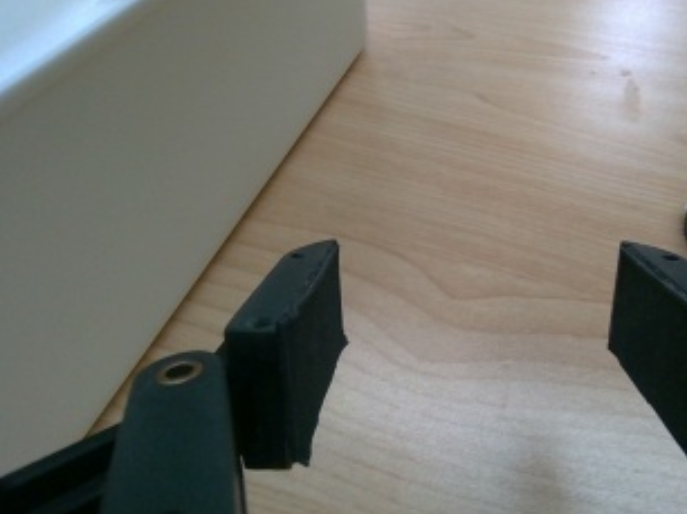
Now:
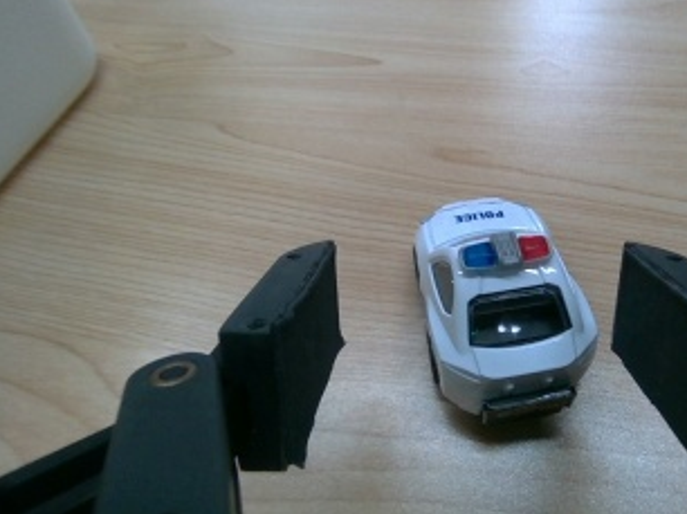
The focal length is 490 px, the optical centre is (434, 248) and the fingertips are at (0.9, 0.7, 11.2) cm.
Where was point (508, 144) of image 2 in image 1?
out of view
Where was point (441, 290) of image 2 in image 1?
out of view
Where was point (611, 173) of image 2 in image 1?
out of view
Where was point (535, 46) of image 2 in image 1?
out of view
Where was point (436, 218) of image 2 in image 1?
out of view
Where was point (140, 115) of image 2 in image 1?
[406, 80]
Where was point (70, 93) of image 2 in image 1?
[349, 59]
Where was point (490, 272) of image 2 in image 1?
out of view
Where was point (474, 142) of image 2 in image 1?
out of view
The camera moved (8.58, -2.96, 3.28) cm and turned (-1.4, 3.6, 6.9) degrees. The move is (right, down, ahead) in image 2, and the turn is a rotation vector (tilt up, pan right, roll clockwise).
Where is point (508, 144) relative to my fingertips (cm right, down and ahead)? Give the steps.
Match in image 1: out of view, so can't triangulate
Estimated depth: about 18.7 cm
Right of the camera = (x - centre x) * depth / focal length = (508 - 434) * 18.7 / 490 = 2.8 cm
Down from the camera = (y - centre y) * depth / focal length = (144 - 248) * 18.7 / 490 = -4.0 cm
Offset = (right, down, depth) - fingertips = (2.8, -4.0, 18.7) - (0.9, 0.7, 11.2) = (1.9, -4.7, 7.5) cm
Between the fingers? no
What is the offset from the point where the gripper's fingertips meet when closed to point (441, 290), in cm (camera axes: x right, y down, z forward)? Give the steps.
Match in image 1: out of view, so can't triangulate
Estimated depth: about 12.3 cm
Right of the camera = (x - centre x) * depth / focal length = (441 - 434) * 12.3 / 490 = 0.2 cm
Down from the camera = (y - centre y) * depth / focal length = (290 - 248) * 12.3 / 490 = 1.1 cm
Offset = (right, down, depth) - fingertips = (0.2, 1.1, 12.3) - (0.9, 0.7, 11.2) = (-0.7, 0.4, 1.1) cm
Between the fingers? maybe
